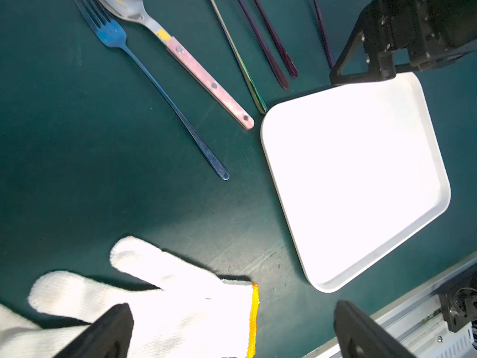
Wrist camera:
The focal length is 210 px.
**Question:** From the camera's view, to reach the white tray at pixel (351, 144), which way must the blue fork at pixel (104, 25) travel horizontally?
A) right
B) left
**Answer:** A

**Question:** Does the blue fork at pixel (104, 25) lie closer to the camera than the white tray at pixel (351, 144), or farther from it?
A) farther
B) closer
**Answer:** B

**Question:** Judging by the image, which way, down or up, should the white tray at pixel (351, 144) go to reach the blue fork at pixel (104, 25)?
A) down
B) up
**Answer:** B

